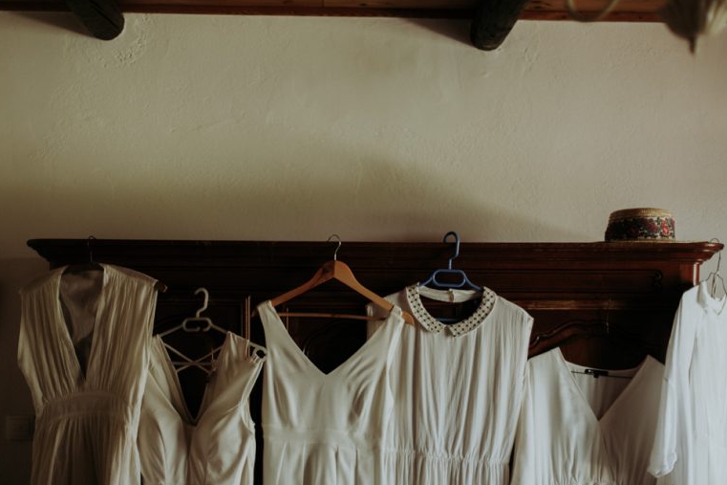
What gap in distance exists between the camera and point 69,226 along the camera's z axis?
2.21m

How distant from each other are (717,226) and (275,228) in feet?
5.89

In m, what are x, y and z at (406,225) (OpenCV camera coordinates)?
(0.17, -0.07, 2.22)

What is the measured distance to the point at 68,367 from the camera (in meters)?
1.70

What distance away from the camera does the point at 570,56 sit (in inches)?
90.3

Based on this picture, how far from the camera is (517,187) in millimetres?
2244

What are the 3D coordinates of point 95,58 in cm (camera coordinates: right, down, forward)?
(-110, -75, 226)

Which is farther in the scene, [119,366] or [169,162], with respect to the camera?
[169,162]

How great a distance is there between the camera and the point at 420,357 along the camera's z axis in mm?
1749

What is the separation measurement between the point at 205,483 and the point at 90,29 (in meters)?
1.76

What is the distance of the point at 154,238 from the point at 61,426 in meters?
0.79

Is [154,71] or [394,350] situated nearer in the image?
[394,350]

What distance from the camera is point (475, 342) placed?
5.76 feet

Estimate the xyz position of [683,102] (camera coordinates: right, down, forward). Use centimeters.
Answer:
(132, -58, 229)

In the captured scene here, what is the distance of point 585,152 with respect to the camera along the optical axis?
2.27m

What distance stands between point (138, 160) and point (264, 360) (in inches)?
41.9

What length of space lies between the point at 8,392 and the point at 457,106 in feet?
6.97

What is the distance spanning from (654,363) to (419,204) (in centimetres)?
100

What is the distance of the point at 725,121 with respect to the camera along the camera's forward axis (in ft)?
7.49

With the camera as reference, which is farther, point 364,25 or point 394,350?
point 364,25

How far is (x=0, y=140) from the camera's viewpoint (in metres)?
2.23
